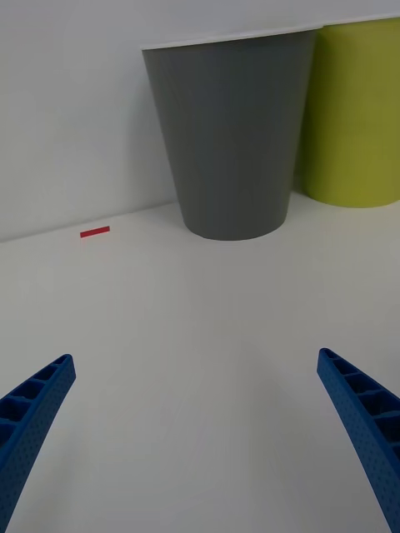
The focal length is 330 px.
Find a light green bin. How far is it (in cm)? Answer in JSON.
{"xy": [354, 112], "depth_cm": 40.8}
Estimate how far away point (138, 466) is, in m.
0.21
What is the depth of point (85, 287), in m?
0.39
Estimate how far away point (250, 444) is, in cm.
22.0
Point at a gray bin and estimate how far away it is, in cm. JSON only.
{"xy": [228, 137], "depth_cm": 35.6}
